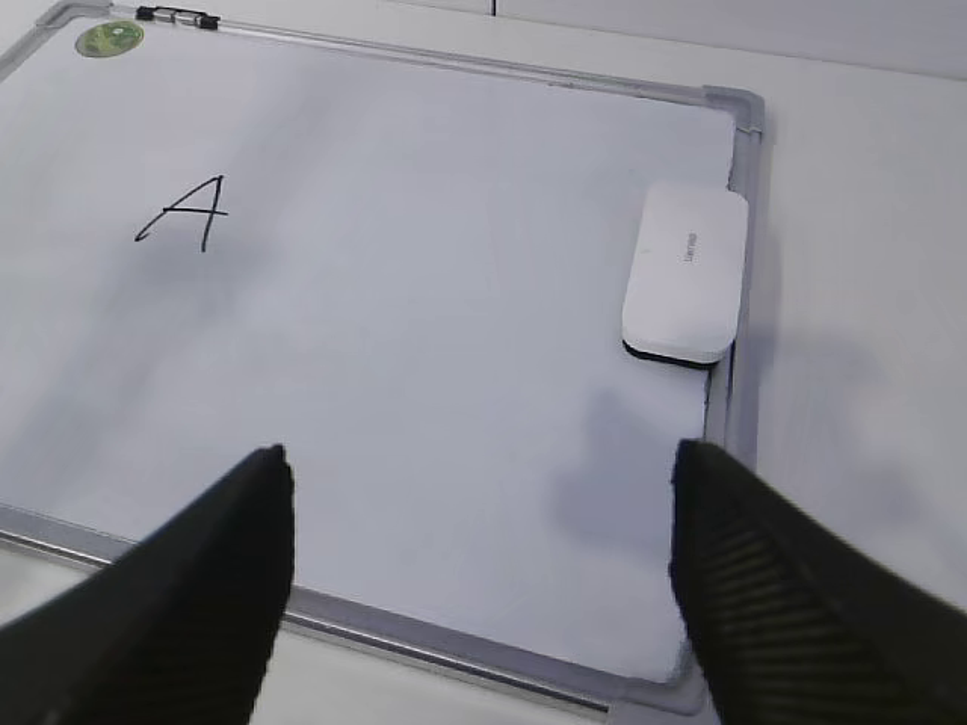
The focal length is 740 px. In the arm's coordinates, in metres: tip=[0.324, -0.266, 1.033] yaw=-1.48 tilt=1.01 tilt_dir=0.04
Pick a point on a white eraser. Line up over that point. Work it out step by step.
White eraser: at (683, 301)
Spot straight below the gripper: (431, 701)
Error right in the image ≈ 0.135 m
Error up in the image ≈ 0.195 m
Image right, in the arm's axes = (cos(yaw), sin(yaw)) = (cos(-1.48), sin(-1.48)) = (0.091, -0.996)
Image up, in the arm's axes = (-sin(yaw), cos(yaw)) = (0.996, 0.091)
Move = error right × image right + error up × image up = 0.135 × (0.091, -0.996) + 0.195 × (0.996, 0.091) = (0.207, -0.117) m
Goal = tip + move = (0.324, -0.266) + (0.207, -0.117) = (0.531, -0.383) m
Length of the move = √(0.207² + (-0.117)²) = 0.238 m
Lined up to begin with (within 0.02 m)? 0.238 ≥ 0.02, so no
